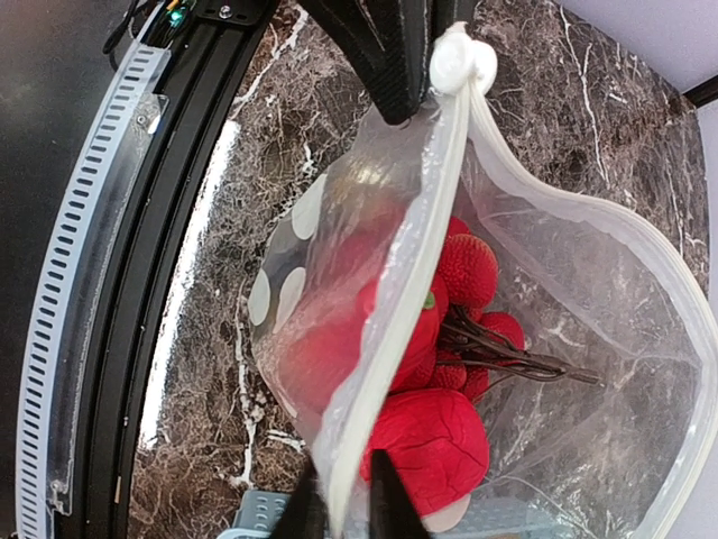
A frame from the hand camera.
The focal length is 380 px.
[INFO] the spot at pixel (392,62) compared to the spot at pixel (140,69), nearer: The spot at pixel (392,62)
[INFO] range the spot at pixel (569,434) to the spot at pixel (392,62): 41.4 cm
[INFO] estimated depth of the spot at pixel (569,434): 34.5 cm
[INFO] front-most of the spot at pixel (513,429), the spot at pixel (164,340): The spot at pixel (164,340)
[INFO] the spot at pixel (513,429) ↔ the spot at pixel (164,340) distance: 33.2 cm
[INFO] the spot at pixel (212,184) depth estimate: 30.6 cm
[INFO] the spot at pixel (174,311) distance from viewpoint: 29.1 cm
